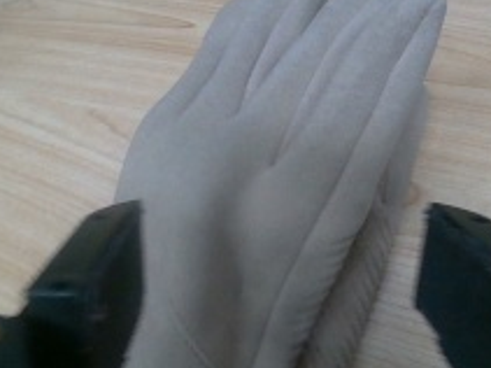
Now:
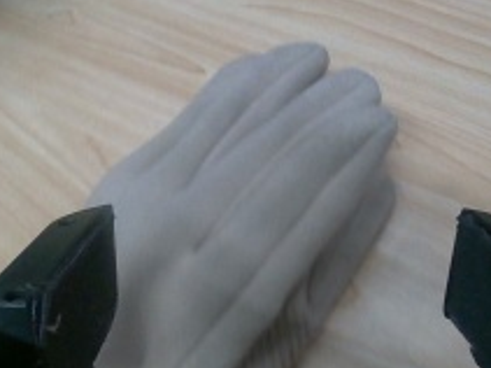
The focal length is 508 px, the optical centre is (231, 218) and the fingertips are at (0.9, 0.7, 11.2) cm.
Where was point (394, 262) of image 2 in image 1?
[443, 155]
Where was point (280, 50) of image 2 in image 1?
out of view
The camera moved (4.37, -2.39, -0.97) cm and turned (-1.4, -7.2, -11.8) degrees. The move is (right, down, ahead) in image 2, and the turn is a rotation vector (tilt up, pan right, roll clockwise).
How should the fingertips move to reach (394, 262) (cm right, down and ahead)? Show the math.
In image 1: (443, 155)
Lens distortion: small
Without the rotation = (443, 155) rotated by (1.4, 7.2, 11.8) degrees = (533, 193)
Disparity in x = 533 - 394 = 139 px
Pixels from centre = 533 - 231 = 302 px
Depth = (focal length * move right - pixels from centre * move ahead) / disparity = (508 * 4.37 - 302 * (-0.97)) / 139 = (2219.96 - (-292.94)) / 139 = 2512.9 / 139 = 18.1 cm
Right of the camera = (x - centre x) * depth / focal length = (394 - 231) * 18.1 / 508 = 5.8 cm
Down from the camera = (y - centre y) * depth / focal length = (262 - 218) * 18.1 / 508 = 1.6 cm
From the fingertips = (right, down, depth) - fingertips = (5.8, 1.6, 18.1) - (0.9, 0.7, 11.2) = (4.9, 0.9, 6.9) cm
Between the fingers? no
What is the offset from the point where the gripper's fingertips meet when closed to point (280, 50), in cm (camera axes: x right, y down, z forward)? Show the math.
In image 1: out of view, so can't triangulate
Estimated depth ≈ 19.8 cm
Right of the camera = (x - centre x) * depth / focal length = (280 - 231) * 19.8 / 508 = 1.9 cm
Down from the camera = (y - centre y) * depth / focal length = (50 - 218) * 19.8 / 508 = -6.5 cm
From the fingertips = (right, down, depth) - fingertips = (1.9, -6.5, 19.8) - (0.9, 0.7, 11.2) = (1.0, -7.2, 8.6) cm
Between the fingers? no
